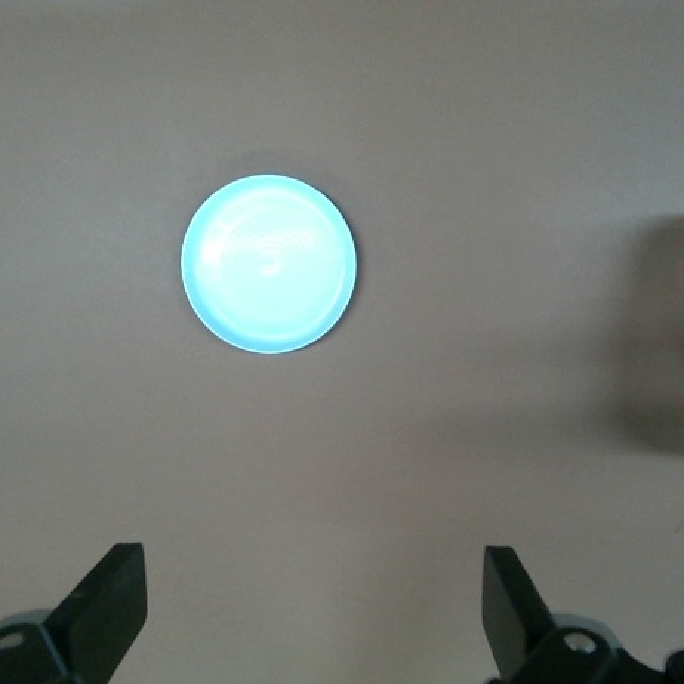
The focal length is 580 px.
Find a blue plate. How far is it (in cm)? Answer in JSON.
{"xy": [267, 258], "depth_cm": 60.8}
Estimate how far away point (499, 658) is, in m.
0.133
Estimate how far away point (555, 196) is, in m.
0.595
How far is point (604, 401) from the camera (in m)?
0.622
